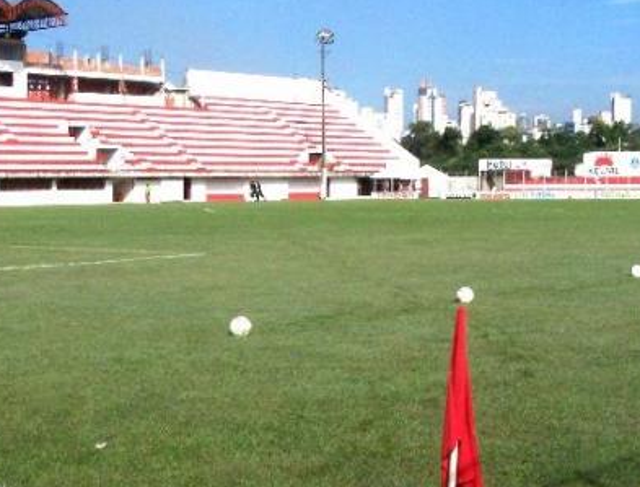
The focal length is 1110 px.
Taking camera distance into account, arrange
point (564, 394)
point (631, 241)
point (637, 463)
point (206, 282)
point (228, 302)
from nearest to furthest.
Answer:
1. point (637, 463)
2. point (564, 394)
3. point (228, 302)
4. point (206, 282)
5. point (631, 241)

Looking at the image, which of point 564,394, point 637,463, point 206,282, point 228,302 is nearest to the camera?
point 637,463

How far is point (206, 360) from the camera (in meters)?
10.0

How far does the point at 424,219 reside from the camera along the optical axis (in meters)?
45.3

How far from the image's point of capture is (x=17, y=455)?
21.3ft

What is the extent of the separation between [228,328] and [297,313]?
5.61 feet

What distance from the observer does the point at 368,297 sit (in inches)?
615

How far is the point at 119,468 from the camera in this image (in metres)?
6.23

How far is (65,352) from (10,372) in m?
1.16

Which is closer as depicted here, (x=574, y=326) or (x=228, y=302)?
(x=574, y=326)

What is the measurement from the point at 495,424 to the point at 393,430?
2.30ft

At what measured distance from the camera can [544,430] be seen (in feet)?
23.8

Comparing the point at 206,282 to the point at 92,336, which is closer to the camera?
the point at 92,336

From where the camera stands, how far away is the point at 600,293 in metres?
15.9

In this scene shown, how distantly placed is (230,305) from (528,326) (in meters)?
4.07

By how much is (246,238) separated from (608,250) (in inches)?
401

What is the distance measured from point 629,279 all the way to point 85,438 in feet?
42.7

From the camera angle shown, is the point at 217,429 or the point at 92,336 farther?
the point at 92,336

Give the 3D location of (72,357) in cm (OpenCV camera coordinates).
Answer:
(-230, 106, 1018)

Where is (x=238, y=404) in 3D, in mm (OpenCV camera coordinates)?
(-589, 1166, 8016)

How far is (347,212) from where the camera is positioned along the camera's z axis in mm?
53731

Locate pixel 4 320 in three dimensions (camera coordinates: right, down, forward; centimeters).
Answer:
(-376, 91, 1299)

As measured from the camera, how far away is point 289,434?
23.4 feet
